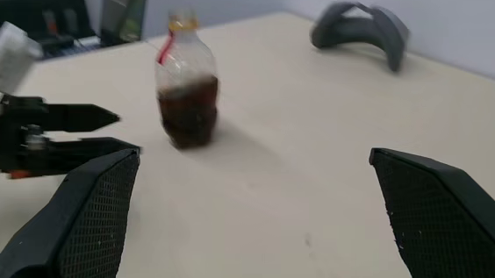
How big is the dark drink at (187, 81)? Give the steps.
True span ≈ 15.9 cm
Edges: (183, 12), (191, 148)
Span in pixels = √((191 − 183)² + (148 − 12)²) = 136 px
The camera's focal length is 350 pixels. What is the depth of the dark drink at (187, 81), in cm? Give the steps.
Distance from the camera = focal length × true span / span in pixels = 350 × 15.9 / 136 = 40.9 cm
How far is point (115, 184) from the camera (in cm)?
8.3
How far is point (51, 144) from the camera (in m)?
0.287
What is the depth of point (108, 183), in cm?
7.9
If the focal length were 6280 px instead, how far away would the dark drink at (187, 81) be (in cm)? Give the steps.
Distance from the camera = focal length × true span / span in pixels = 6280 × 15.9 / 136 = 734.2 cm
